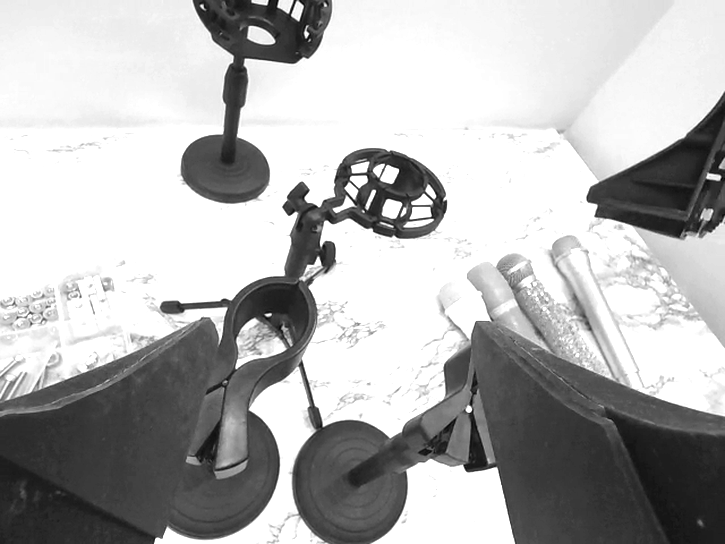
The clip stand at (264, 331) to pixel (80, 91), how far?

approx 13.8 inches

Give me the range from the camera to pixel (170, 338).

4.8 inches from the camera.

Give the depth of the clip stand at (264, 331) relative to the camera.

Estimated at 18.6 inches.

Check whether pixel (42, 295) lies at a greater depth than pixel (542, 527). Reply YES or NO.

YES.

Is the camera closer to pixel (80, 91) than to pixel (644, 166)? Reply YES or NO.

NO.

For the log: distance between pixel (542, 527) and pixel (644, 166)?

About 14.6 inches.

